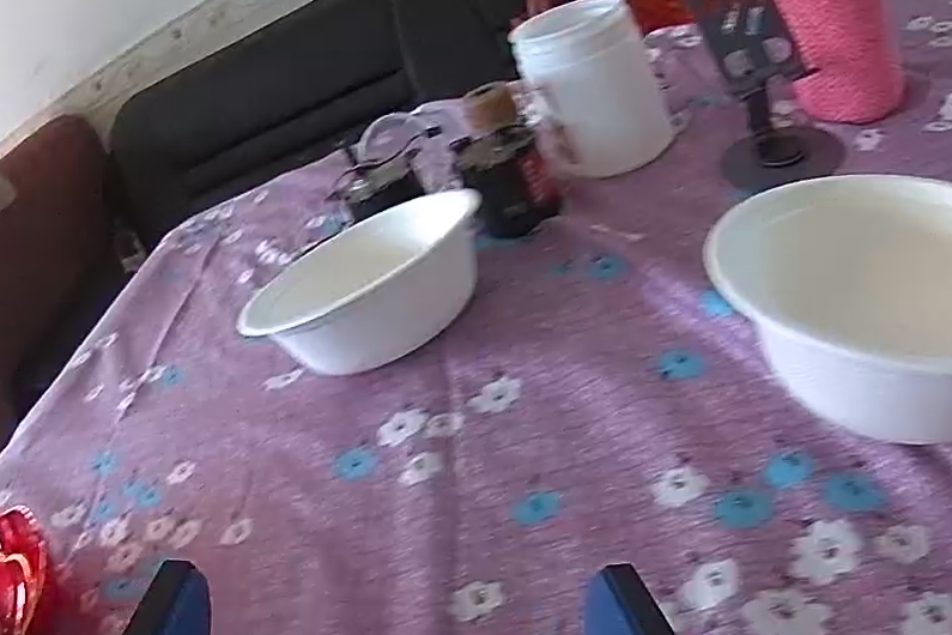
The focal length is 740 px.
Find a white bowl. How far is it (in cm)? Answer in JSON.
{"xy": [376, 292], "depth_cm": 35.1}
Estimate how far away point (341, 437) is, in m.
0.39
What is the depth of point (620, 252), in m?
0.38
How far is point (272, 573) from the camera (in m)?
0.33
